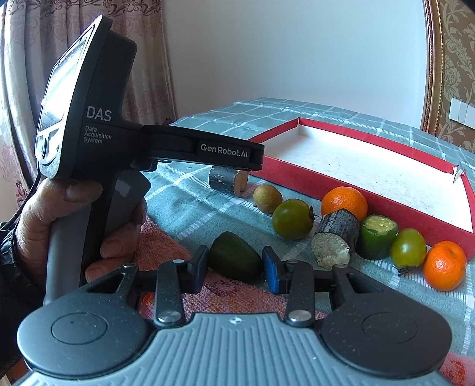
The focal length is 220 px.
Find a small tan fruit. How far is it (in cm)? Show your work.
Location: (267, 197)
Edge pixels: (258, 207), (275, 188)
Span in pixels = sqrt((275 - 258)**2 + (207 - 188)**2) = 25 px
Actual span ~ 2.6 cm
Depth = focal length * actual span / span in pixels = 220 * 2.6 / 25 = 22.9 cm
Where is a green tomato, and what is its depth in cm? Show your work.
Location: (292, 219)
Edge pixels: (276, 207), (310, 231)
Span in pixels = sqrt((310 - 276)**2 + (231 - 207)**2) = 42 px
Actual span ~ 3.4 cm
Depth = focal length * actual span / span in pixels = 220 * 3.4 / 42 = 17.8 cm
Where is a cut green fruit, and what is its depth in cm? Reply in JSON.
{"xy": [378, 231], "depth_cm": 14.5}
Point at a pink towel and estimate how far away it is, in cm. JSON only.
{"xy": [221, 294], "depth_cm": 12.8}
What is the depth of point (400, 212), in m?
0.162
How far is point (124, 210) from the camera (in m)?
0.156
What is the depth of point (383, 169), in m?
0.274
